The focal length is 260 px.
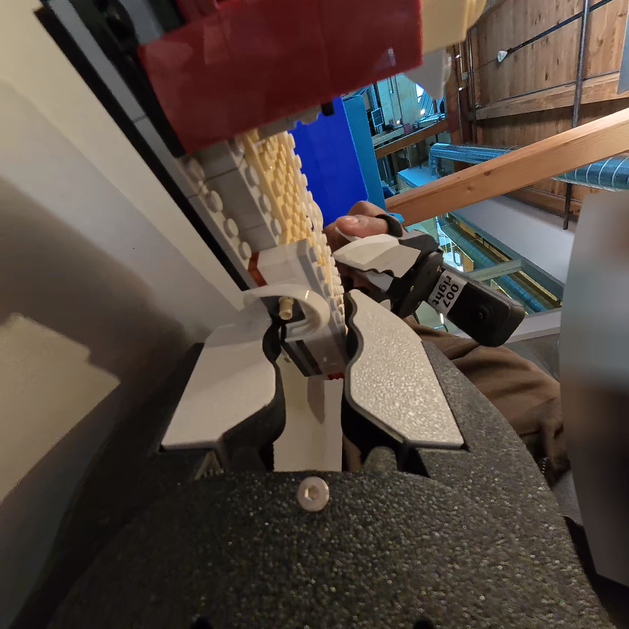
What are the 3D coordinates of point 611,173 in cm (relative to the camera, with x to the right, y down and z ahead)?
(208.5, -99.4, 185.5)

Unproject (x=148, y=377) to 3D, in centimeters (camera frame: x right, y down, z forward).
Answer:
(-6.6, 2.5, 10.4)

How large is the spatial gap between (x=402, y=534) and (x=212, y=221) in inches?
3.04

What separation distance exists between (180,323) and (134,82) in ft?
0.319

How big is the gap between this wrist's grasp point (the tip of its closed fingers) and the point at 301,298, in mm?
59

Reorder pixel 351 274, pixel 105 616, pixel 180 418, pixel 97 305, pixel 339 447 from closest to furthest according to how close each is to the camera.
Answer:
pixel 105 616
pixel 180 418
pixel 97 305
pixel 351 274
pixel 339 447

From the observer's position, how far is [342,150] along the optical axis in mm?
323

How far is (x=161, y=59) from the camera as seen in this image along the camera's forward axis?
46mm

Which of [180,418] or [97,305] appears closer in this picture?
[180,418]

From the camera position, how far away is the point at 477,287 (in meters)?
0.238

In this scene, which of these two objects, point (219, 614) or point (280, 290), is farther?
point (280, 290)

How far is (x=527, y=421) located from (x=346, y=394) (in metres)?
0.358

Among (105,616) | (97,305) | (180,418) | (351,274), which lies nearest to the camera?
(105,616)

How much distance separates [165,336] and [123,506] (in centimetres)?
7.7

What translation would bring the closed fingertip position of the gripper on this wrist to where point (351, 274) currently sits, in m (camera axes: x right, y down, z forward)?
(0.039, -0.031, 0.128)

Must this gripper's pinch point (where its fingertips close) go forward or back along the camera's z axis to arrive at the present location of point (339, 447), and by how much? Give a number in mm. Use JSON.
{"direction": "forward", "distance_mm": 154}

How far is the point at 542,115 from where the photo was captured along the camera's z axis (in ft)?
11.201

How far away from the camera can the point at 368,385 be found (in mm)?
77

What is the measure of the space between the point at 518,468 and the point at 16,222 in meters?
0.147

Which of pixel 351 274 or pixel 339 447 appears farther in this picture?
pixel 339 447

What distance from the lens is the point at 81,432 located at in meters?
0.080

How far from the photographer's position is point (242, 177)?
2.60 inches

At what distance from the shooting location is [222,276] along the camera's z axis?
0.170m

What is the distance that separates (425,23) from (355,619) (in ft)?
0.324

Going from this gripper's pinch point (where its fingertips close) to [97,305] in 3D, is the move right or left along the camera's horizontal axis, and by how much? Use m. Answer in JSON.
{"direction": "left", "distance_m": 0.076}

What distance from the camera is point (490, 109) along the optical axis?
4151 millimetres

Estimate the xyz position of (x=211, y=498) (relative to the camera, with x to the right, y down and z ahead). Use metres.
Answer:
(-0.019, 0.034, 0.049)
